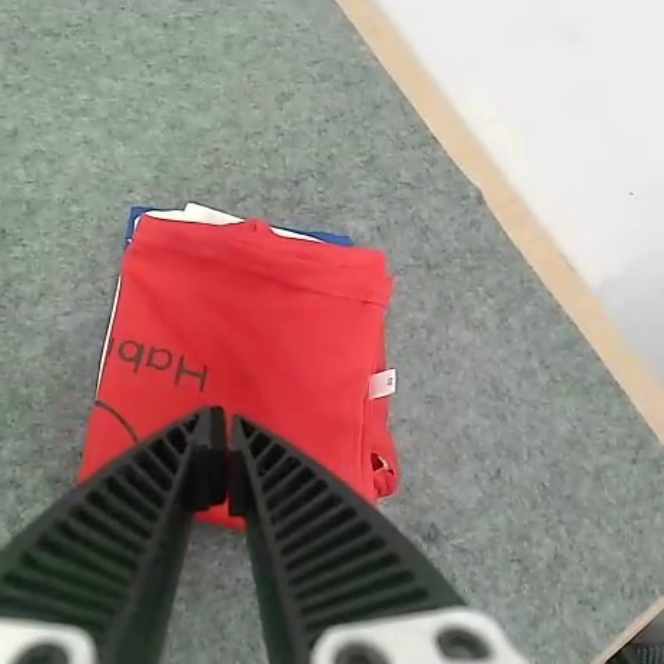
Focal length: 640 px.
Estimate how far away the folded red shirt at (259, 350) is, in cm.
35.0
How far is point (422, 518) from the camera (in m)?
0.381
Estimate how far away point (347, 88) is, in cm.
53.0
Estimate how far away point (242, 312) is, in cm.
35.6
